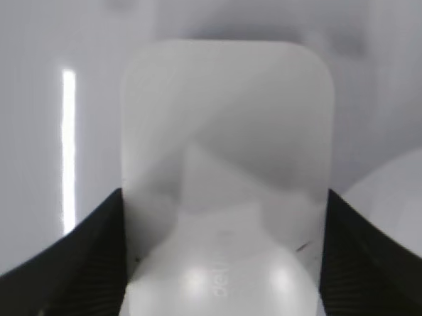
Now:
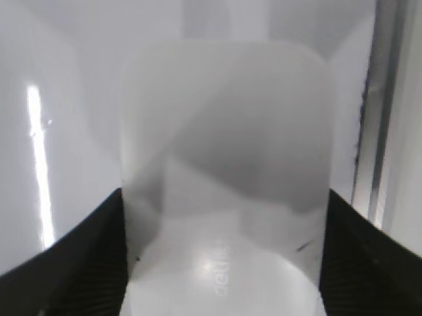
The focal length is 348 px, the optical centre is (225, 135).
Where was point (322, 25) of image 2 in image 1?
out of view
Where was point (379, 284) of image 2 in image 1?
on the gripper
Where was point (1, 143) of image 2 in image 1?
[31, 249]
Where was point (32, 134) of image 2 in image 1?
hidden
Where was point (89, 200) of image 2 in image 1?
out of view
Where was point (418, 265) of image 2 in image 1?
on the gripper
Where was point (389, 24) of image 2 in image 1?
out of view
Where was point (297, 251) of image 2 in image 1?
moved
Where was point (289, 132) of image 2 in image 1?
out of view
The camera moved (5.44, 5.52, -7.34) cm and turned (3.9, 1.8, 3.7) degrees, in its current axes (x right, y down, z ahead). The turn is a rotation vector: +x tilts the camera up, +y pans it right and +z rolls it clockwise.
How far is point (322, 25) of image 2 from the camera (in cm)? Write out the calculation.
Match in image 1: out of view, so can't triangulate
Depth: about 17.3 cm
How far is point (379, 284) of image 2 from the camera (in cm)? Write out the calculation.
Match in image 1: it moves with the camera, so can't triangulate
Depth: about 6.9 cm
